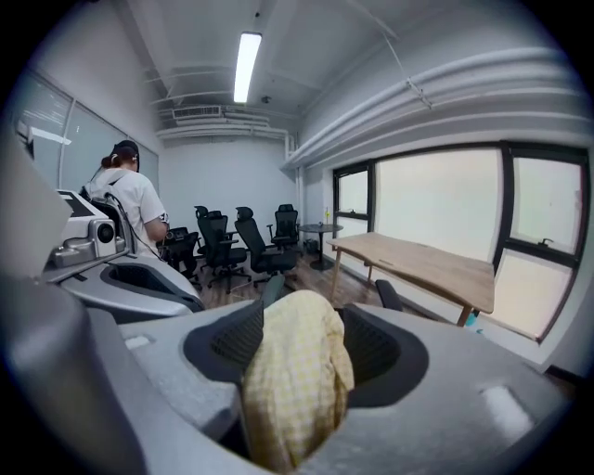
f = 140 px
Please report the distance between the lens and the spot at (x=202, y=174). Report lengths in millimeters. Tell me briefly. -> The depth of the spot at (x=202, y=174) is 2717 millimeters.
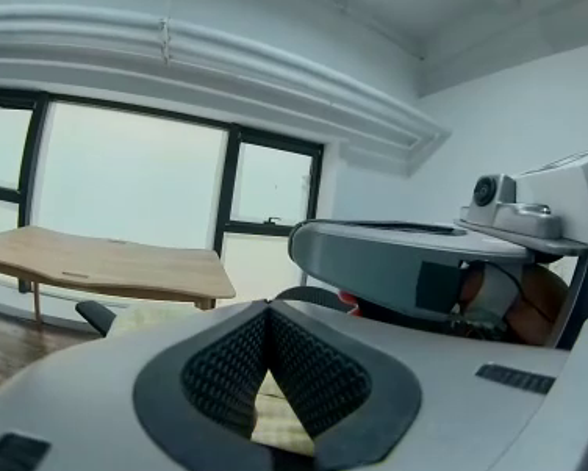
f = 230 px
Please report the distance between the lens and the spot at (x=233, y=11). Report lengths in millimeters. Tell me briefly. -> The depth of the spot at (x=233, y=11) is 1340 millimeters.
